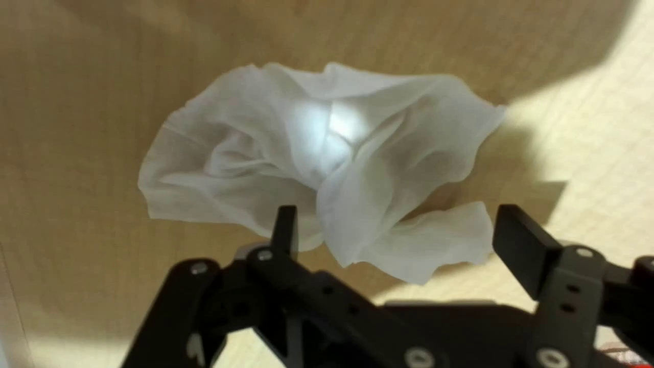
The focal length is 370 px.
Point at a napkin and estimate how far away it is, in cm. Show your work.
Pixel: (352, 168)
Edge pixels: (149, 149), (457, 182)
Size in pixels = sqrt((457 - 149)**2 + (182 - 149)**2) = 310 px
Actual size ~ 13.2 cm
Depth = focal length * actual size / size in pixels = 370 * 13.2 / 310 = 15.8 cm
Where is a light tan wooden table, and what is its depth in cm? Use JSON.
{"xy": [77, 265], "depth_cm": 20.1}
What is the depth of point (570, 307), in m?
0.087
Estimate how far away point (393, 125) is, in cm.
14.3
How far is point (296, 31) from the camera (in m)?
0.127
